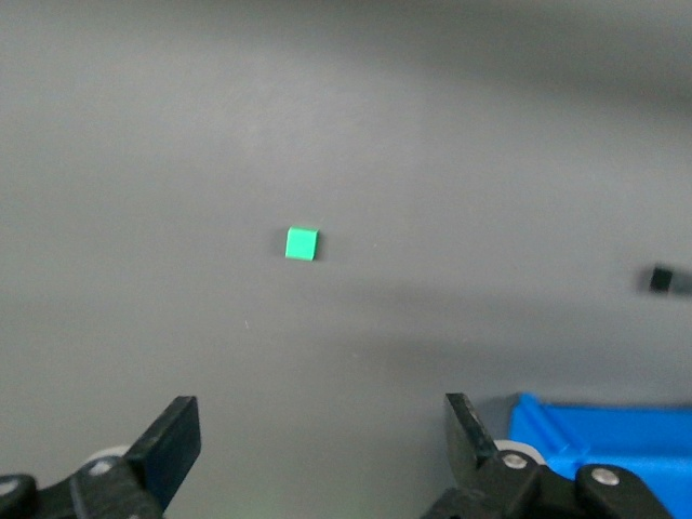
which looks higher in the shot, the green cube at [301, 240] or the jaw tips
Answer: The green cube at [301, 240] is higher in the shot.
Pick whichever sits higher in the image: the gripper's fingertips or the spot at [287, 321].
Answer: The spot at [287, 321] is higher in the image.
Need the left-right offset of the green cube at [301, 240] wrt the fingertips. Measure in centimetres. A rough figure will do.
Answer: Best guess: 5 centimetres to the left.
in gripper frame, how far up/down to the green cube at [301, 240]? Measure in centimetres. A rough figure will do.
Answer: It's 6 centimetres up in the gripper's frame.
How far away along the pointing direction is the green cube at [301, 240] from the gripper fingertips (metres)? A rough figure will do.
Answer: 0.38 metres from the fingertips.
